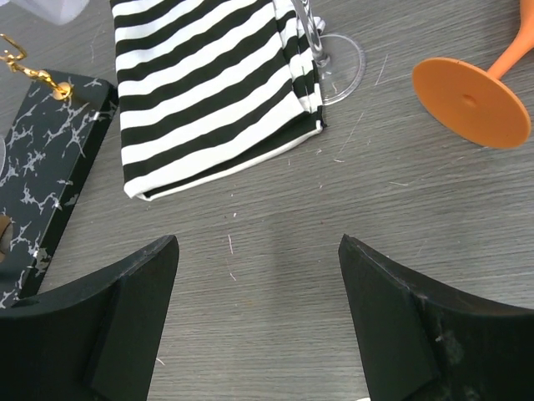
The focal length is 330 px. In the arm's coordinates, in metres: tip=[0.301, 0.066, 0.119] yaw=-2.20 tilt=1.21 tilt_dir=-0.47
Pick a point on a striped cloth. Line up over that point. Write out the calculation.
Striped cloth: pixel (219, 95)
Spot straight below the gripper: (312, 267)
Error right in the picture ≈ -0.077 m
Error up in the picture ≈ 0.158 m
Picture right, in the arm's axes = (cos(yaw), sin(yaw)) = (cos(-2.20), sin(-2.20)) = (-0.589, -0.808)
Picture up, in the arm's axes = (-sin(yaw), cos(yaw)) = (0.808, -0.589)
Move = error right * picture right + error up * picture up = -0.077 * (-0.589, -0.808) + 0.158 * (0.808, -0.589) = (0.173, -0.031) m
Goal = tip + move = (0.301, 0.066) + (0.173, -0.031) = (0.474, 0.035) m
Distance to move = sqrt(0.173^2 + (-0.031)^2) = 0.176 m
Already lined up (within 0.02 m)? 0.176 >= 0.02, so no
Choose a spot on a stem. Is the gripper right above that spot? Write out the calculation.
Stem: pixel (315, 50)
Spot straight below the gripper: (312, 267)
Error right in the picture ≈ 0.018 m
Error up in the picture ≈ 0.164 m
Picture right, in the arm's axes = (cos(yaw), sin(yaw)) = (cos(-2.20), sin(-2.20)) = (-0.589, -0.808)
Picture up, in the arm's axes = (-sin(yaw), cos(yaw)) = (0.808, -0.589)
Move = error right * picture right + error up * picture up = 0.018 * (-0.589, -0.808) + 0.164 * (0.808, -0.589) = (0.122, -0.111) m
Goal = tip + move = (0.301, 0.066) + (0.122, -0.111) = (0.423, -0.045) m
Distance to move = sqrt(0.122^2 + (-0.111)^2) = 0.165 m
Lined up (within 0.02 m)? 0.165 >= 0.02, so no
